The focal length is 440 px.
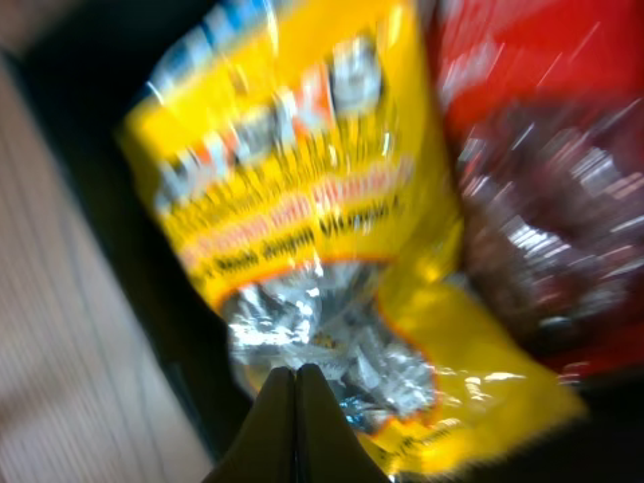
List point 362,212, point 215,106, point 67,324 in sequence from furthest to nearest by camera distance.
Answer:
point 67,324 → point 215,106 → point 362,212

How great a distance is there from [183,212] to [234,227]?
0.080 ft

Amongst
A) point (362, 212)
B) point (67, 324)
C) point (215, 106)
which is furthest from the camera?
point (67, 324)

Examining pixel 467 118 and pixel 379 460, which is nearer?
pixel 467 118

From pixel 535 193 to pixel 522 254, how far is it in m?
0.018

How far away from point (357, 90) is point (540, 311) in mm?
83

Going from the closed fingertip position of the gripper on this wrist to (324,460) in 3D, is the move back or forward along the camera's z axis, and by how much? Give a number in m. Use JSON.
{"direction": "back", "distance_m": 0.035}

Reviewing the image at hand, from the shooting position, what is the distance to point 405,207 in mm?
120

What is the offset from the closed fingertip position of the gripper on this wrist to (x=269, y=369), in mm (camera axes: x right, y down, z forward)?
(-9, 5, 38)

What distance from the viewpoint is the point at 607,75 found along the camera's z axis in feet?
0.365

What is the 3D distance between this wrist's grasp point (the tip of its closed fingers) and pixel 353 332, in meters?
0.040

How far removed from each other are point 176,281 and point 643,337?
0.144 m

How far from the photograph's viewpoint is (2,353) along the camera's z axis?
245mm

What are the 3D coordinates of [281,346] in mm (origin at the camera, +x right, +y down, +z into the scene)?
(-12, 31, 130)

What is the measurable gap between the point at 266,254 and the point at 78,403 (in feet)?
0.613

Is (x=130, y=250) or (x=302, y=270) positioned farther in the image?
(x=130, y=250)

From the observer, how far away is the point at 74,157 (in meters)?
0.140

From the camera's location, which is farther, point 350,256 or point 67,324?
point 67,324

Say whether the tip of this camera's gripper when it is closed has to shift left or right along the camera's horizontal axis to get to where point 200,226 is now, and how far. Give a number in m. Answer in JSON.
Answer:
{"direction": "left", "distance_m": 0.031}

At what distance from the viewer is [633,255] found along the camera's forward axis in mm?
117

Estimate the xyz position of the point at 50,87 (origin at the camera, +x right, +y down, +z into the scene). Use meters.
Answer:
(-0.097, -0.055, 0.146)

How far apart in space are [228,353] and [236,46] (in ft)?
0.343

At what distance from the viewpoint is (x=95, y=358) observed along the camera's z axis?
230 millimetres

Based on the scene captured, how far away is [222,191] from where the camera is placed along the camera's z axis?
13.5 cm

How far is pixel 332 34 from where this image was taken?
0.121 meters

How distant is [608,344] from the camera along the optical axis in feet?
0.425

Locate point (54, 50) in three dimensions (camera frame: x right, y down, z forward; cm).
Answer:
(-9.5, -6.8, 14.6)
